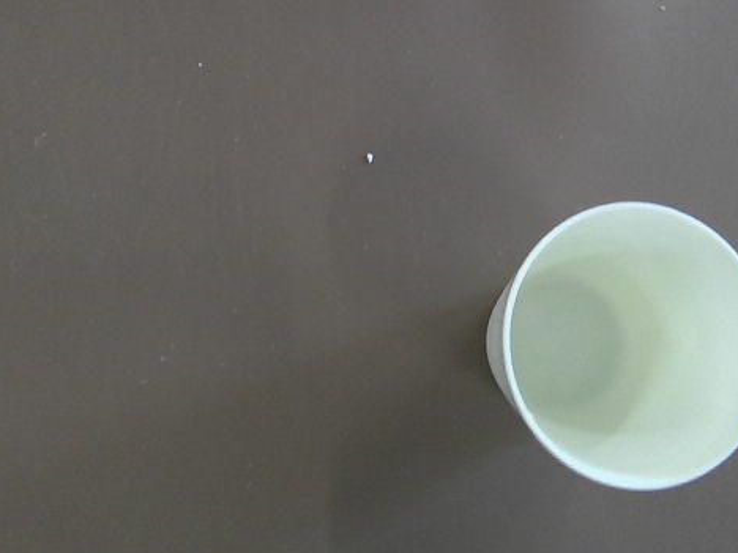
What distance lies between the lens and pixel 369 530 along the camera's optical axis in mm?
274

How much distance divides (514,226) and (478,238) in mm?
15

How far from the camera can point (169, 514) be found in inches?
10.74

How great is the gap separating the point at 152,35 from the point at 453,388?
7.18 inches

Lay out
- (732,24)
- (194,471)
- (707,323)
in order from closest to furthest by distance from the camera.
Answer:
(707,323) → (194,471) → (732,24)

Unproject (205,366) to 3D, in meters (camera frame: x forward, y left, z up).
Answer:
(0.279, 0.061, -0.033)

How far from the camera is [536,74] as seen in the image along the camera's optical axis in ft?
0.962

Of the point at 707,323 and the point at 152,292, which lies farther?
the point at 152,292

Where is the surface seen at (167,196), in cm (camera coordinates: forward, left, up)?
(28.5, 7.7, 3.1)

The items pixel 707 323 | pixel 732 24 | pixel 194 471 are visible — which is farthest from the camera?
pixel 732 24

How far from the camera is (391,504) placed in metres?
0.275

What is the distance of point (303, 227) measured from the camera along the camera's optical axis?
28.5 centimetres

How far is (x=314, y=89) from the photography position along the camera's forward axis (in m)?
0.290

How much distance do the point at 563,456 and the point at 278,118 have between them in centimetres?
16.9

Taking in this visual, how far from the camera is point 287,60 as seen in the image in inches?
11.48

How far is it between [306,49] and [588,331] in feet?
0.518

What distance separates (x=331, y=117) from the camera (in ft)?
0.950

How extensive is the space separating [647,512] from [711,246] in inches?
4.68

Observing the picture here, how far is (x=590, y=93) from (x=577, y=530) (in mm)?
171

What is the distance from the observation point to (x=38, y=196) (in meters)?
0.284

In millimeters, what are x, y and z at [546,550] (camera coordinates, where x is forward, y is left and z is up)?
(274, -66, -102)

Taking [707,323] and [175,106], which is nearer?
[707,323]
